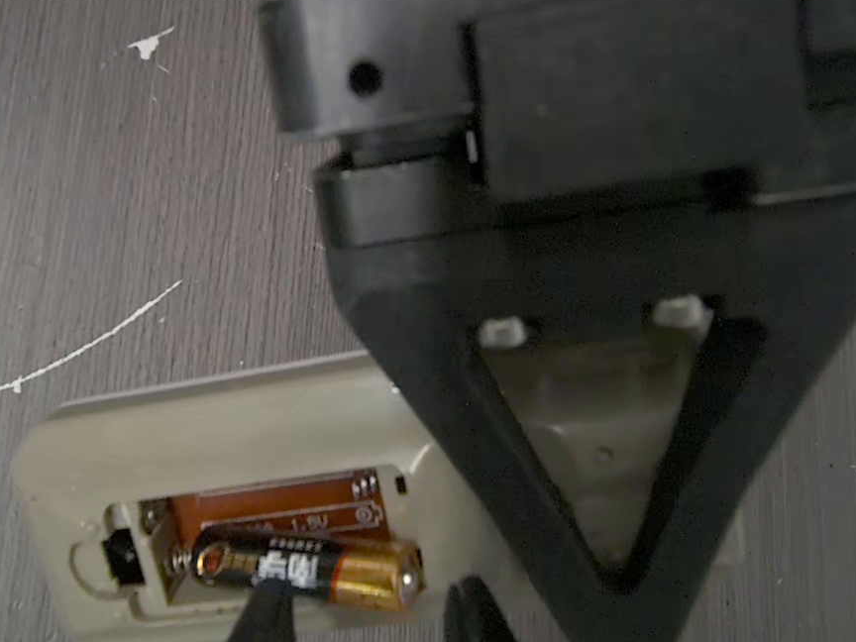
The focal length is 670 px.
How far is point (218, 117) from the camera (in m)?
0.296
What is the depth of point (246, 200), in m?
0.294
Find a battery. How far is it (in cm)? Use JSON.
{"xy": [369, 576], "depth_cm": 11.4}
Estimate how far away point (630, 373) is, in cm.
10.8
